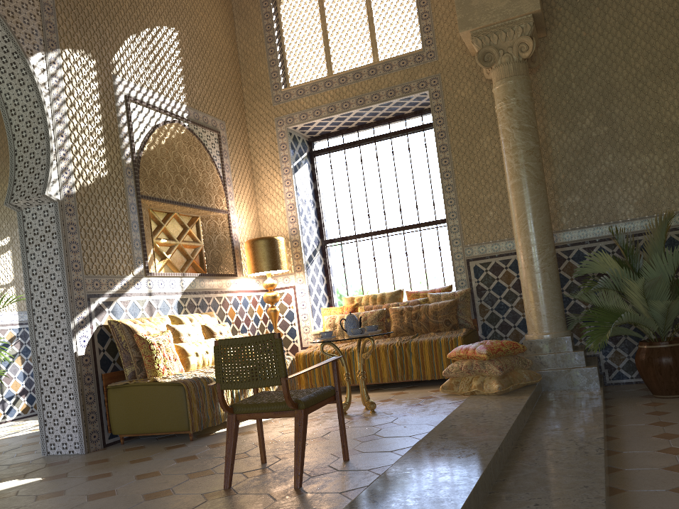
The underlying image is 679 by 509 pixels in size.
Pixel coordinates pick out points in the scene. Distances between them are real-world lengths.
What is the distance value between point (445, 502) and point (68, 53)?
7.41 metres

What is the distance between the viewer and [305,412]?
4999 mm

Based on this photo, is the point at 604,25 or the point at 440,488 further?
the point at 604,25

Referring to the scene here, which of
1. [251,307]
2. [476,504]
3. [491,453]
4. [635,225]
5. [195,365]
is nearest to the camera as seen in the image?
[476,504]

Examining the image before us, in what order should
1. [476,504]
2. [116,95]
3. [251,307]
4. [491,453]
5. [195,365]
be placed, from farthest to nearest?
[251,307]
[116,95]
[195,365]
[491,453]
[476,504]

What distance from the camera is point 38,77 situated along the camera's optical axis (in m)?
7.82

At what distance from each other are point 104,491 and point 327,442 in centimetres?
216

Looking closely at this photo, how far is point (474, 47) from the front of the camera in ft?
32.5

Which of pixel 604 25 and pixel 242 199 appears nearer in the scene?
pixel 604 25

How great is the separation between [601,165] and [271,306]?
598 centimetres

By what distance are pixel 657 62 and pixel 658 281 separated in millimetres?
3839

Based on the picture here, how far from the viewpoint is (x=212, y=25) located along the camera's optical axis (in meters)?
12.0

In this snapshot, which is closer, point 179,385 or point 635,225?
point 179,385

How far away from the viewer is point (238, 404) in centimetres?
523

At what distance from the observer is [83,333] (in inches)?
306

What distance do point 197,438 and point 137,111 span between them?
493 cm

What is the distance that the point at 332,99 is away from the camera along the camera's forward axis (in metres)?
11.9

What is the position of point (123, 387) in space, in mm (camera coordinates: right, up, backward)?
(-2690, -1652, -7733)

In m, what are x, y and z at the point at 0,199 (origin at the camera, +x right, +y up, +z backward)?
(-6.97, 1.12, -12.95)

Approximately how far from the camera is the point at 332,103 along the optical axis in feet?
38.9

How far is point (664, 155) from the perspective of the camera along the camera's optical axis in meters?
9.71

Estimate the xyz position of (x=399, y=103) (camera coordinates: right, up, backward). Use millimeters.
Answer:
(1096, 2758, -11644)

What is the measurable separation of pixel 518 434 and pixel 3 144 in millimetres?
11992
